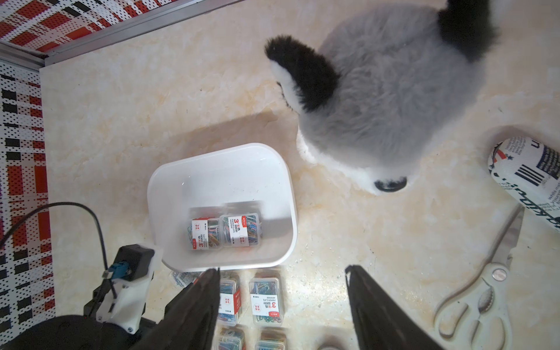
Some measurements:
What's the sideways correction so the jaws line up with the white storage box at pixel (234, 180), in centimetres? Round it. left by 9 centimetres
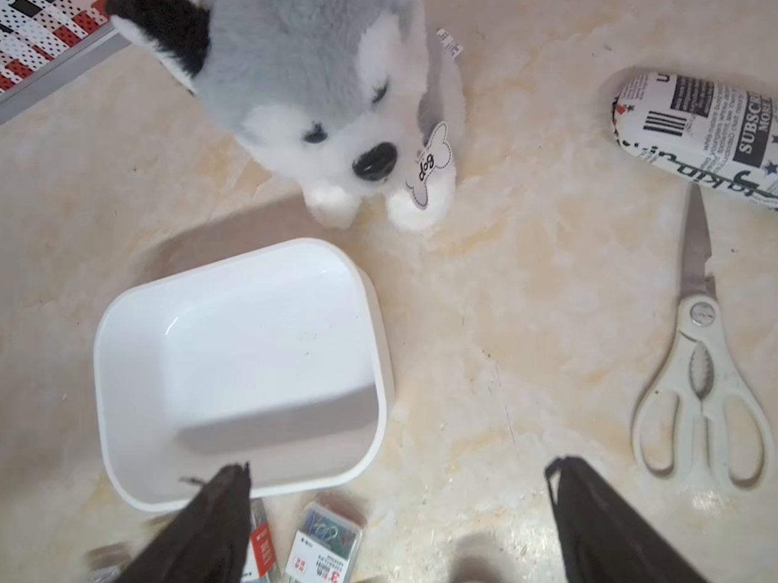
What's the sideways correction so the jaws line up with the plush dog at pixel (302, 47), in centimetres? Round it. left by 4 centimetres
